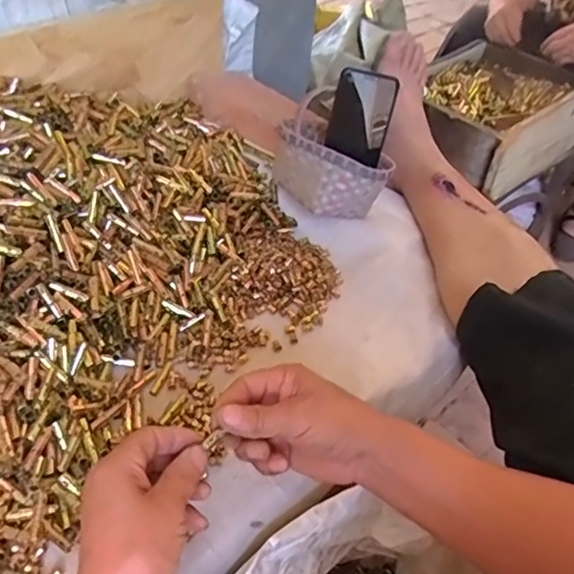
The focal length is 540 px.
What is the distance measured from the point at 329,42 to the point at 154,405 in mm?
1372

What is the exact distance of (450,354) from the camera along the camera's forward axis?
601mm

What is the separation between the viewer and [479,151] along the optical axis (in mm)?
967

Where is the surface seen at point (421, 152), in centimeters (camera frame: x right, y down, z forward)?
(18.9, -18.9, 76.0)

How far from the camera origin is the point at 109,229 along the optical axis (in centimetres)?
59.4

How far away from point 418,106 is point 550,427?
500mm

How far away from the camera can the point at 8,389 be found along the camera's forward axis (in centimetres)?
49.4

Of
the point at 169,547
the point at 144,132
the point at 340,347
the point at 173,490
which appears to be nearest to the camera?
the point at 169,547

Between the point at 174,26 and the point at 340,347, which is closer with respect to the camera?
the point at 340,347

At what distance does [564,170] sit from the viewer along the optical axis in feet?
4.490

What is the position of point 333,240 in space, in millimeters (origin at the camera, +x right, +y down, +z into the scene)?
(60, -59, 696)

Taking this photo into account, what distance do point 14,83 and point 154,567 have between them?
590mm

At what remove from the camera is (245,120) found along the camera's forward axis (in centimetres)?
81.1

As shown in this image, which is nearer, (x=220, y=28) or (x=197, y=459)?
(x=197, y=459)

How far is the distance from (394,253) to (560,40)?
2.582ft

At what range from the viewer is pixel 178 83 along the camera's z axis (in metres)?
0.862

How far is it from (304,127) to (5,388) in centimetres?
49.7

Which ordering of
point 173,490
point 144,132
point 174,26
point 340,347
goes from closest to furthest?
point 173,490
point 340,347
point 144,132
point 174,26

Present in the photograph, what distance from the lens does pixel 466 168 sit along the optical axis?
1.017m

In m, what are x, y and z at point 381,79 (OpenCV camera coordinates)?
(0.114, -0.251, 0.654)

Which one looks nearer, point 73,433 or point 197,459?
point 197,459

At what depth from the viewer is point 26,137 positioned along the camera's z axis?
58.4cm

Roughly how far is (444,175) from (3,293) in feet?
1.792
